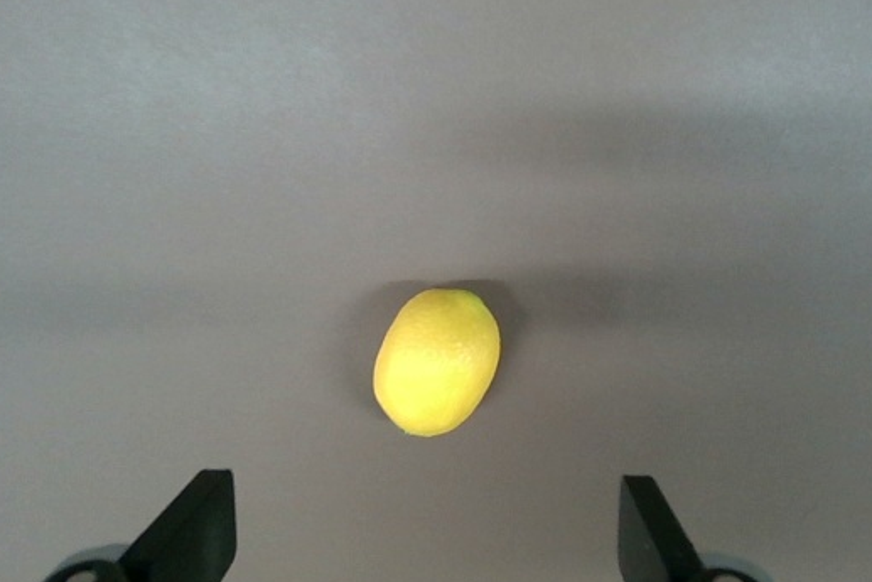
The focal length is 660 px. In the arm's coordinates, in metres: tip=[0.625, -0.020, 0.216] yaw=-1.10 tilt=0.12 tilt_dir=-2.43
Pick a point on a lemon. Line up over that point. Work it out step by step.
Lemon: pixel (436, 366)
Going straight down, the gripper lands at: (438, 314)
Error right in the image ≈ -0.002 m
Error up in the image ≈ -0.025 m
Image right, in the arm's axes = (cos(yaw), sin(yaw)) = (cos(-1.10), sin(-1.10)) = (0.454, -0.891)
Image up, in the arm's axes = (-sin(yaw), cos(yaw)) = (0.891, 0.454)
Move = error right · image right + error up · image up = -0.002 · (0.454, -0.891) + (-0.025) · (0.891, 0.454) = (-0.023, -0.010) m
Goal = tip + move = (0.625, -0.020) + (-0.023, -0.010) = (0.602, -0.030) m
Distance to move = √((-0.023)² + (-0.010)²) = 0.025 m
Lined up already (within 0.02 m)? 0.025 ≥ 0.02, so no
